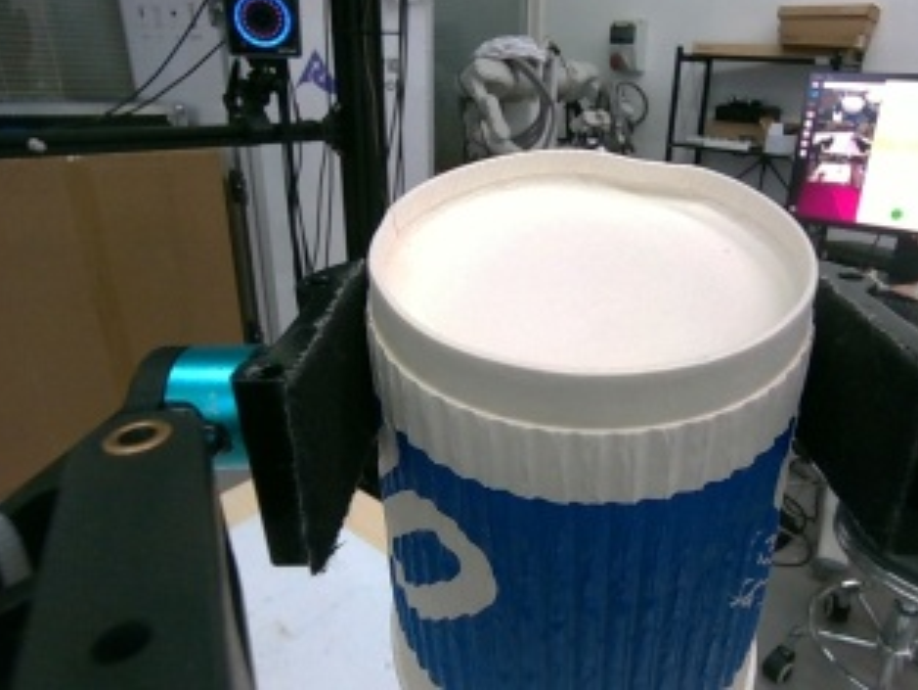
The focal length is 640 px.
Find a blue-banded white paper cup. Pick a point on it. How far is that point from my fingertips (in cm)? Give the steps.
Where the fingertips would meet: at (578, 373), depth ≈ 11.2 cm
Blue-banded white paper cup: at (593, 280), depth ≈ 9.0 cm
Forward = object depth - fingertip depth = 9.0 - 11.2 = -2.2 cm
Right of the fingertips ≈ 0.0 cm
Down from the fingertips ≈ -1.4 cm
Straight-line distance = √(forward² + right² + down²) = √((-2.2)² + 0.0² + (-1.4)²) = 2.6 cm
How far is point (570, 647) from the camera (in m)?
0.09
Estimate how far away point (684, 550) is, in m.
0.08
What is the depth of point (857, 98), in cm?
150.3
